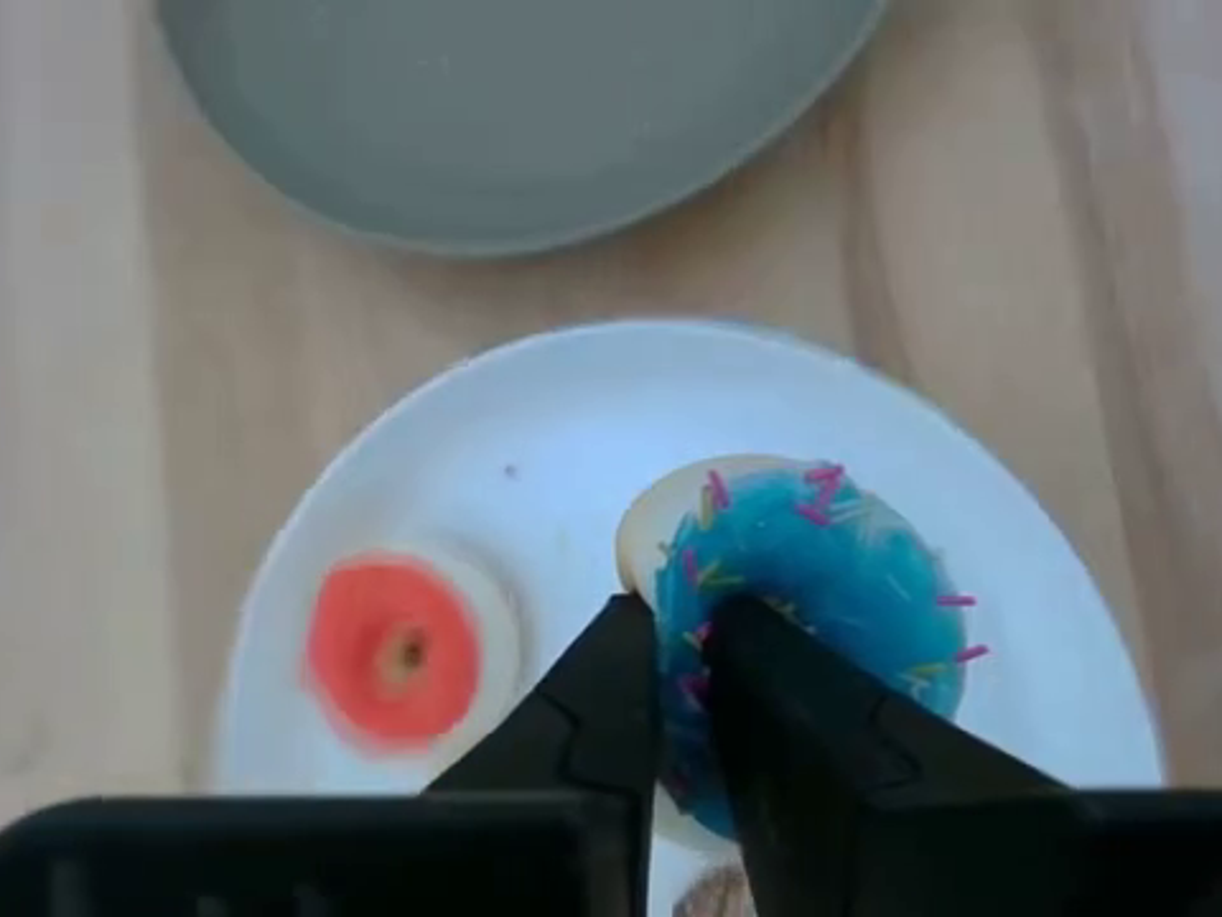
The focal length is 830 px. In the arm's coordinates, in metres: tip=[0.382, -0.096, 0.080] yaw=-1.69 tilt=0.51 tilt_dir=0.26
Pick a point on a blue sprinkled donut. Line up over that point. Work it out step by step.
Blue sprinkled donut: pixel (821, 599)
Going straight down, the gripper lands at: (718, 593)
Offset right in the picture ~ 0.018 m
Offset up in the picture ~ 0.002 m
Picture right, in the arm's axes = (cos(yaw), sin(yaw)) = (cos(-1.69), sin(-1.69)) = (-0.119, -0.993)
Picture up, in the arm's axes = (-sin(yaw), cos(yaw)) = (0.993, -0.119)
Move = offset right * picture right + offset up * picture up = 0.018 * (-0.119, -0.993) + 0.002 * (0.993, -0.119) = (0.000, -0.018) m
New position = tip + move = (0.382, -0.096) + (0.000, -0.018) = (0.382, -0.114) m
Distance to move = sqrt(0.000**2 + (-0.018)**2) = 0.018 m
Lined up already (within 0.02 m)? 0.018 < 0.02, so yes
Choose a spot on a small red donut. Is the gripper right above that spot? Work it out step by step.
Small red donut: pixel (393, 648)
Going straight down, the gripper lands at: (718, 593)
Offset right in the picture ~ -0.072 m
Offset up in the picture ~ -0.012 m
Picture right, in the arm's axes = (cos(yaw), sin(yaw)) = (cos(-1.69), sin(-1.69)) = (-0.119, -0.993)
Picture up, in the arm's axes = (-sin(yaw), cos(yaw)) = (0.993, -0.119)
Move = offset right * picture right + offset up * picture up = -0.072 * (-0.119, -0.993) + (-0.012) * (0.993, -0.119) = (-0.003, 0.073) m
New position = tip + move = (0.382, -0.096) + (-0.003, 0.073) = (0.379, -0.023) m
Distance to move = sqrt((-0.003)**2 + 0.073**2) = 0.073 m
Lined up (within 0.02 m)? 0.073 >= 0.02, so no
